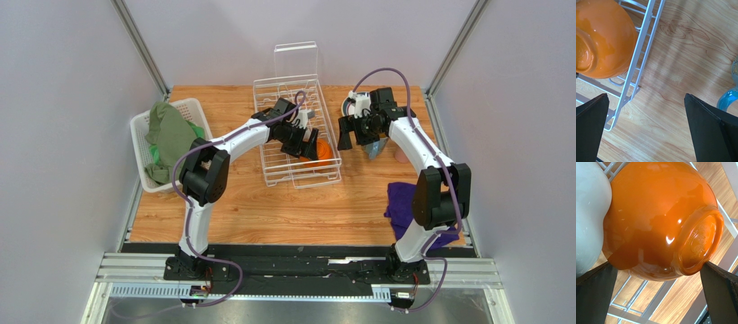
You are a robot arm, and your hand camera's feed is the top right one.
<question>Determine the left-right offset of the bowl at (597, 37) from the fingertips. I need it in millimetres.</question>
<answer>Approximately 54 mm left.</answer>
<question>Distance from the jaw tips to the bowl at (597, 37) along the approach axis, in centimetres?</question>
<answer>Around 5.7 cm to go.</answer>
